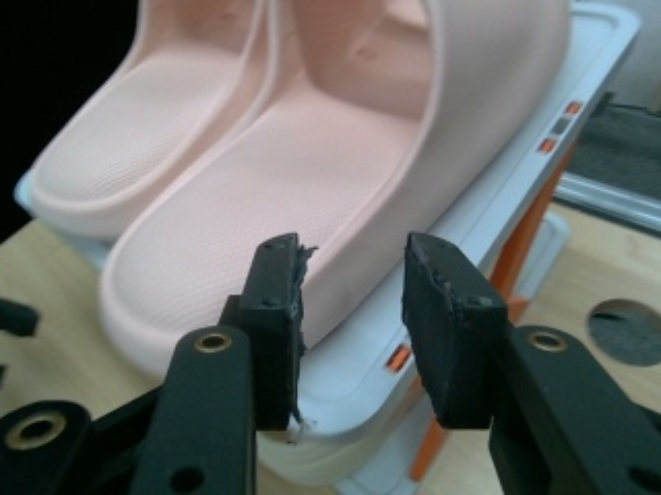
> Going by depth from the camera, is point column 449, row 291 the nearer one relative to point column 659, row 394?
yep
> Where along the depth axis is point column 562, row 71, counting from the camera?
21.1 centimetres
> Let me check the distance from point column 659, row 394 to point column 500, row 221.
20.3 centimetres
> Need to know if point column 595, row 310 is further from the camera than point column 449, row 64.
yep
